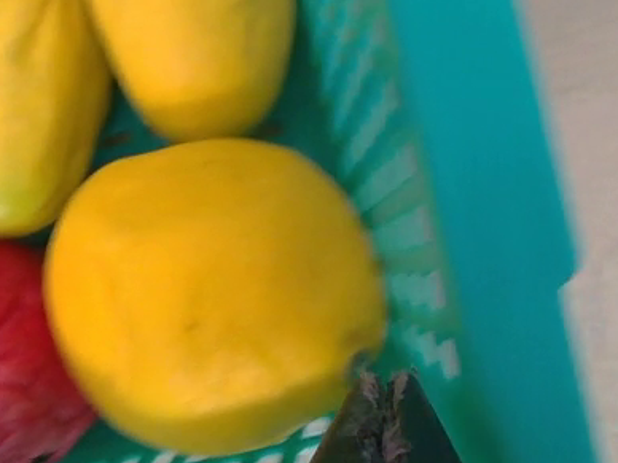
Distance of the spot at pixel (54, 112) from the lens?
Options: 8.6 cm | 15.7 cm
15.7 cm
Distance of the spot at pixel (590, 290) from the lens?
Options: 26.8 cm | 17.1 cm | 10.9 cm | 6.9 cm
17.1 cm
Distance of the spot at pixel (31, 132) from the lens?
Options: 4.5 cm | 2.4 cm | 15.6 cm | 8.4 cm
15.6 cm
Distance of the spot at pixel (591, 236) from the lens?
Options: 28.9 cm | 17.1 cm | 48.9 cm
17.1 cm
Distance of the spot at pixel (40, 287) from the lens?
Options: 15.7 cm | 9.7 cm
15.7 cm
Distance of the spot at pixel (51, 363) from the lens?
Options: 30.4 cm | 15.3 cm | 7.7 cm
15.3 cm
